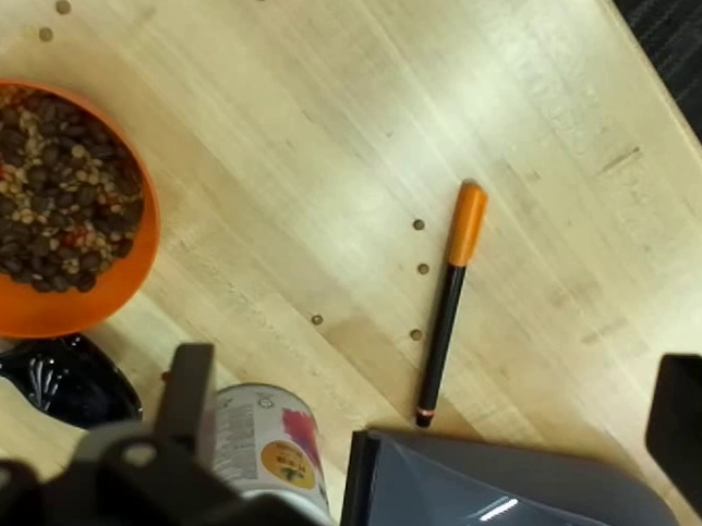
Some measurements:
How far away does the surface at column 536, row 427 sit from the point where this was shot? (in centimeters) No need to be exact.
48 centimeters.
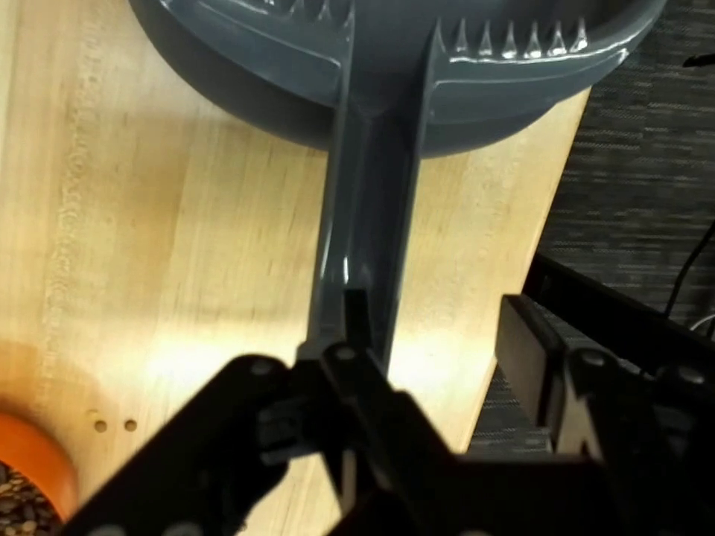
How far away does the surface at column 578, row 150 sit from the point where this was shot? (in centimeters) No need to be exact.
141 centimeters.
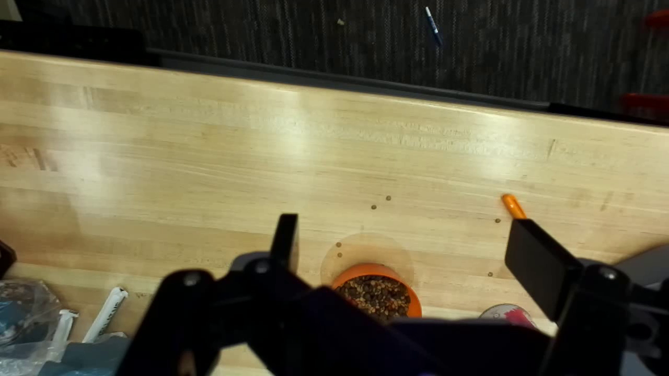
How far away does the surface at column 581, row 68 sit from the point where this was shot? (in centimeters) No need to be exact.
134 centimeters.
